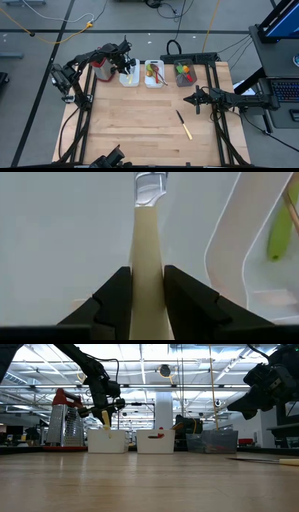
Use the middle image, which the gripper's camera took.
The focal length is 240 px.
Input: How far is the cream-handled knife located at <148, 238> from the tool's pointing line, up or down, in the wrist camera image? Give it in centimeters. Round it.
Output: 2 up
